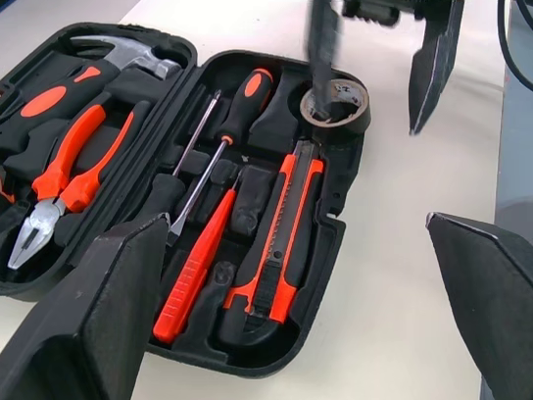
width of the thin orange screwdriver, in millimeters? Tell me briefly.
Width-wise, the thin orange screwdriver comes in at 14 millimetres.
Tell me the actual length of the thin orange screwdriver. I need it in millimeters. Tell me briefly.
Taking its longest dimension, the thin orange screwdriver measures about 104 millimetres.
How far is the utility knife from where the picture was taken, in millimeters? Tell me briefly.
The camera sees the utility knife at a depth of 242 millimetres.
